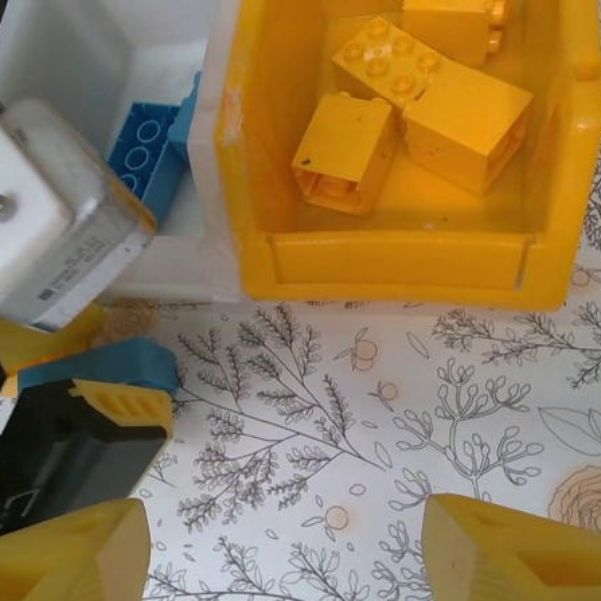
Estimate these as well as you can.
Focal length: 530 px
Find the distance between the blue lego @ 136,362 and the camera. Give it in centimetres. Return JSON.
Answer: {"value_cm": 21.9}
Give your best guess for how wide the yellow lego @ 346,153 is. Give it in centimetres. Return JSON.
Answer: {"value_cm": 4.1}
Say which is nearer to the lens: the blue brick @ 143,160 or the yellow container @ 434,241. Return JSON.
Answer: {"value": "yellow container"}
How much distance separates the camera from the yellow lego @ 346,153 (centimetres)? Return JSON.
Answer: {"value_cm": 21.7}
